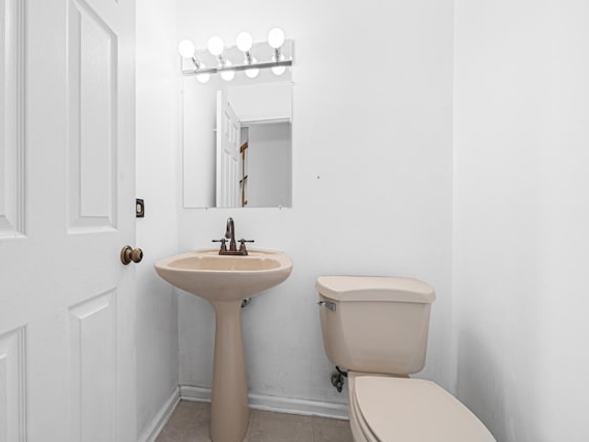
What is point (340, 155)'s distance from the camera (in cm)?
130

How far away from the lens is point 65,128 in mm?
560

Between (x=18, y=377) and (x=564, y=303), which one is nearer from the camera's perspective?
(x=18, y=377)

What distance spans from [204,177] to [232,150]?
213 millimetres

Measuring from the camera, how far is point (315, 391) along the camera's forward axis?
1318mm

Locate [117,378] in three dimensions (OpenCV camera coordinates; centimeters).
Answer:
(-50, 45, 73)

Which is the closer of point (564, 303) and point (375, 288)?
point (564, 303)

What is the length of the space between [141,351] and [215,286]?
50 cm

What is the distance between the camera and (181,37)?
4.66 ft

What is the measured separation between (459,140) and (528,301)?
734mm

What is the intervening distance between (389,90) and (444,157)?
416 mm

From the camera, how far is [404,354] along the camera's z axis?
3.33 ft

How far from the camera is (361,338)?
102 cm

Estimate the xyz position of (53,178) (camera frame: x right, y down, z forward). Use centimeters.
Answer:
(-49, -9, 53)

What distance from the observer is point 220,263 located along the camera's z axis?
1262mm

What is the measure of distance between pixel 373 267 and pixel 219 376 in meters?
0.87

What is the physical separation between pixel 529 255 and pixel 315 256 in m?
0.81

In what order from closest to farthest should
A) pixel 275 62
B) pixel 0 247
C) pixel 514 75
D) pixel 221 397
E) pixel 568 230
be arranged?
pixel 0 247 → pixel 568 230 → pixel 514 75 → pixel 221 397 → pixel 275 62

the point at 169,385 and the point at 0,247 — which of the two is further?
the point at 169,385

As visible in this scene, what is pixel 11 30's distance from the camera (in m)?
0.45

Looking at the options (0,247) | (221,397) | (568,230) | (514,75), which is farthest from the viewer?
(221,397)

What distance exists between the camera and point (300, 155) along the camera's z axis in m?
1.33

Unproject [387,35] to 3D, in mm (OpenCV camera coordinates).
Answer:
(449, -895, 1255)
